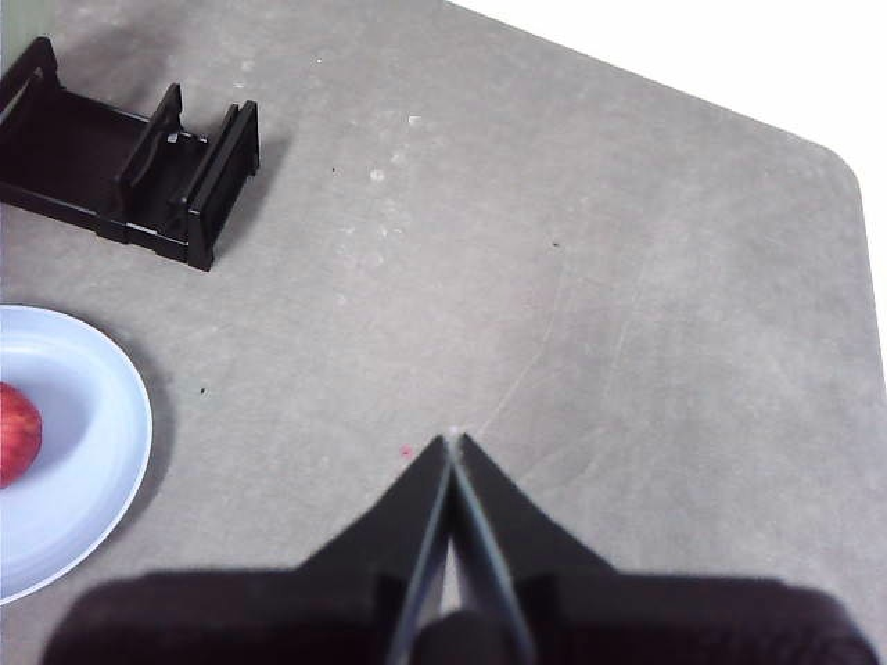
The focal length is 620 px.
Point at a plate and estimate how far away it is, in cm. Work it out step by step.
Location: (81, 381)
Edge pixels: (76, 319), (76, 565)
Span in pixels = 565 - 319 = 246 px
Physical span ~ 16.7 cm
Distance from the camera = focal length * physical span / span in pixels = 620 * 16.7 / 246 = 42.1 cm
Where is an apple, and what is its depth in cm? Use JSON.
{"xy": [20, 416], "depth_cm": 37.3}
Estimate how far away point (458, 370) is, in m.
0.529
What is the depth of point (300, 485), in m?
0.455
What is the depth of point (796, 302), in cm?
66.7
